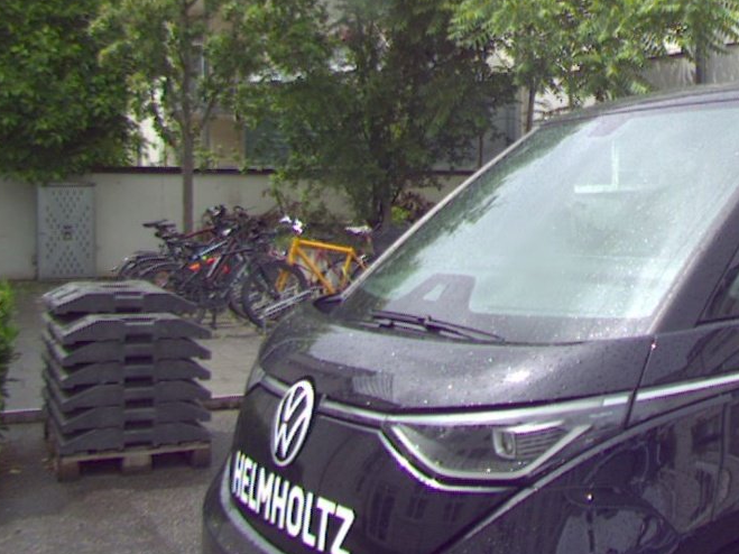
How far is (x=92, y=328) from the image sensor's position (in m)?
6.34

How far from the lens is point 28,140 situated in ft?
58.7

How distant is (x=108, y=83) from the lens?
1865 cm

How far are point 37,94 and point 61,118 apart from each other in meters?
0.50

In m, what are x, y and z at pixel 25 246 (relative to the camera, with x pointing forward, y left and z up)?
(18.74, 5.33, 0.51)

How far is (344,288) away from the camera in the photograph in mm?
3868

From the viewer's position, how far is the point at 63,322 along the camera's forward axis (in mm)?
6833

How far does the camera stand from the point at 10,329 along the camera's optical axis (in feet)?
22.6

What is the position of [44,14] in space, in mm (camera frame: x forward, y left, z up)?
(18244, 4986, 3993)

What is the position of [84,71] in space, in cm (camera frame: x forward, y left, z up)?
(1849, 442, 319)

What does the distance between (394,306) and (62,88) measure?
15.5 m

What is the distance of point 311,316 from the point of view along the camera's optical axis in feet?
12.0

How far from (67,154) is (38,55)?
172cm

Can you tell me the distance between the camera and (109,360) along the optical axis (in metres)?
6.33

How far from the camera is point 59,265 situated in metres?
18.2

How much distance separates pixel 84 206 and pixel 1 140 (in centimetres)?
154
